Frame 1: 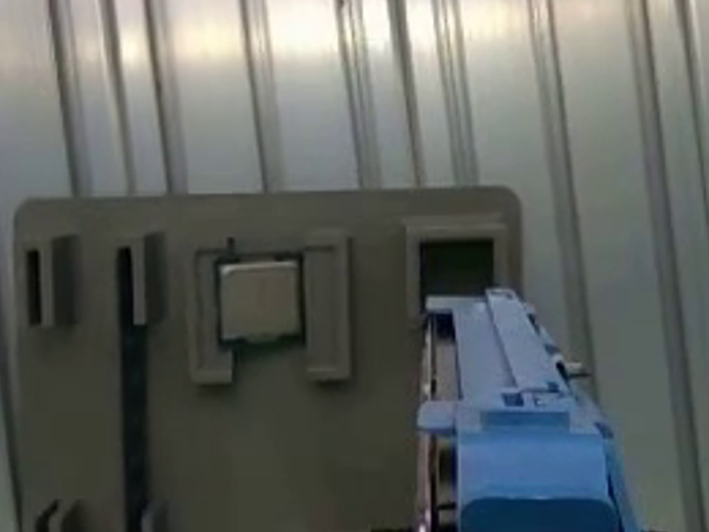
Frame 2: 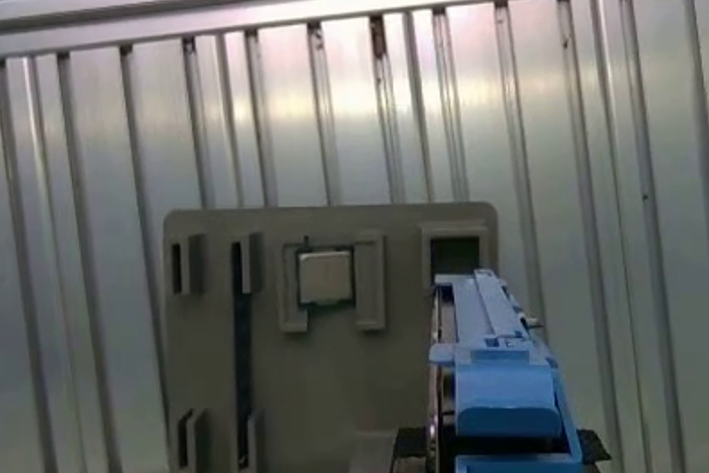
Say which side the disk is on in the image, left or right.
Right
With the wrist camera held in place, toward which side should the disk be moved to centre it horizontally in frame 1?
Left
